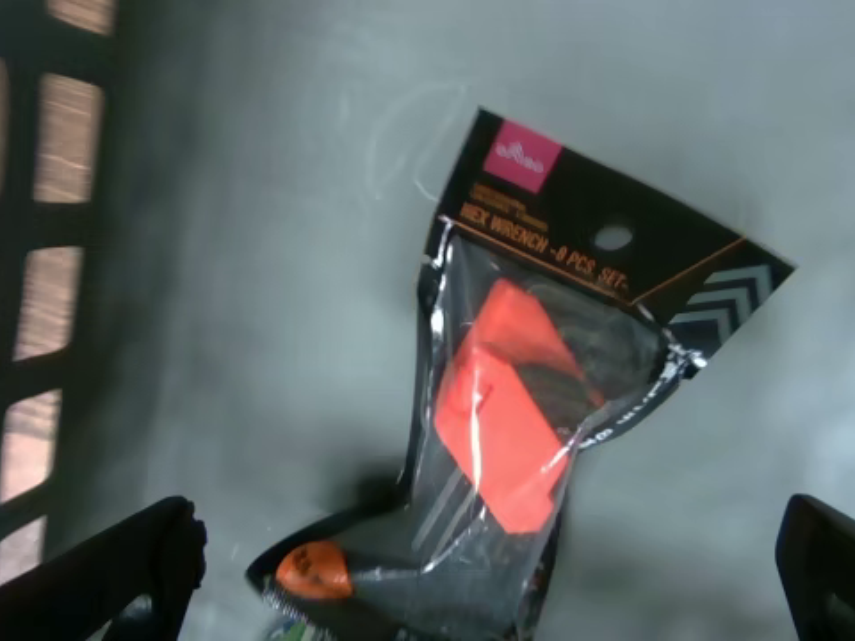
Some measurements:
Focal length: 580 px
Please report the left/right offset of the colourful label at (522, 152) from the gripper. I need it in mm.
right by 8
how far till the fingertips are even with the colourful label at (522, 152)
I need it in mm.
64
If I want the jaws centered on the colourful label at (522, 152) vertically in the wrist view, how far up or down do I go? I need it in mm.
up by 49
